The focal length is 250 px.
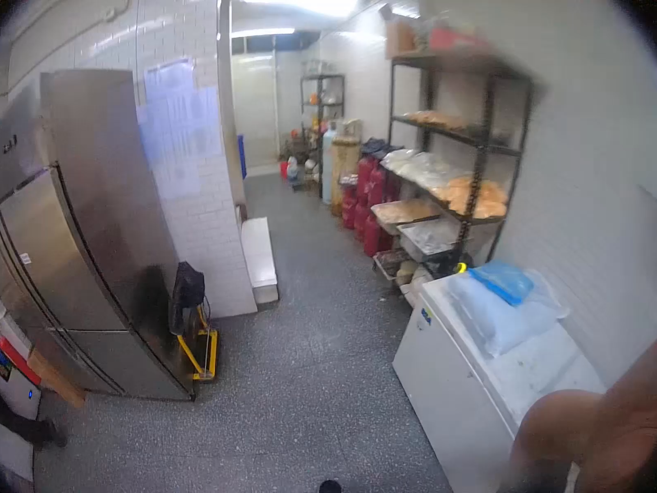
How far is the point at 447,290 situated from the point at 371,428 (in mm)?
964

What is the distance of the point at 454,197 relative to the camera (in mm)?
1326

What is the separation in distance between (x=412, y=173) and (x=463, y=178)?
0.371 metres

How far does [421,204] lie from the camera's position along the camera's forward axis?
2242 mm

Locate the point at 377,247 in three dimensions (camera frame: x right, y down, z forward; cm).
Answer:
(48.6, 0.5, 250.2)

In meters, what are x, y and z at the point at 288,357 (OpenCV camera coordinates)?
(-0.287, 0.800, 1.694)

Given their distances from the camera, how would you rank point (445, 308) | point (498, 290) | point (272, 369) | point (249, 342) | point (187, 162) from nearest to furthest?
point (498, 290), point (445, 308), point (187, 162), point (272, 369), point (249, 342)

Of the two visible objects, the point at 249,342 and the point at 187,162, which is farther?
the point at 249,342

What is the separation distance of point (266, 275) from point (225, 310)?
583 millimetres

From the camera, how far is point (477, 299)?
2.895 feet

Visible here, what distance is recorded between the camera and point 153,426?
0.992 meters

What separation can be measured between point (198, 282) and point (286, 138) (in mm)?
4255

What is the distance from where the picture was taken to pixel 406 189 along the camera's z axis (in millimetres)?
2224

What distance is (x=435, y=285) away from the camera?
111.7 centimetres

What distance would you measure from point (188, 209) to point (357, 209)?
6.031ft

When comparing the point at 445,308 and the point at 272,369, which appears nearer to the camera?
the point at 445,308

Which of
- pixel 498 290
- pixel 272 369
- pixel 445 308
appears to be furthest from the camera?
pixel 272 369

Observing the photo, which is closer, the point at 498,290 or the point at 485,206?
the point at 498,290

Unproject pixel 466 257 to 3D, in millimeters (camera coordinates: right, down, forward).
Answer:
(897, 71, 1475)

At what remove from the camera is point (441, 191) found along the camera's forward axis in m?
1.411

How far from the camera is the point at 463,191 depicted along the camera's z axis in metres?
1.378

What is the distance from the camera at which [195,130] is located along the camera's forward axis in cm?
115.0

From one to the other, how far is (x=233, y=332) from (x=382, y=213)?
149.0cm
